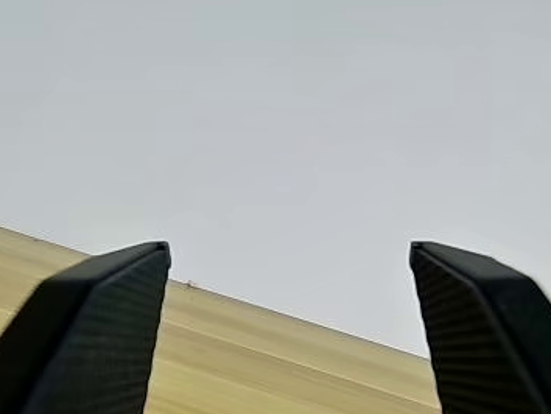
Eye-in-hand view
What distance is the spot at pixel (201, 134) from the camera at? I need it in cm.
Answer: 72.6 cm.
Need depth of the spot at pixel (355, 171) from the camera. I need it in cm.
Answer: 69.8 cm.
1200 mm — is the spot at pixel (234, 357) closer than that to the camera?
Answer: Yes.
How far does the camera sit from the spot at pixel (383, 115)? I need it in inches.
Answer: 26.9 in.
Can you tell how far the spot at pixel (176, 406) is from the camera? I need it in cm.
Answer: 37.4 cm.
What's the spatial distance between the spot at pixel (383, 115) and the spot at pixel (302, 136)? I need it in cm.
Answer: 12.2 cm.
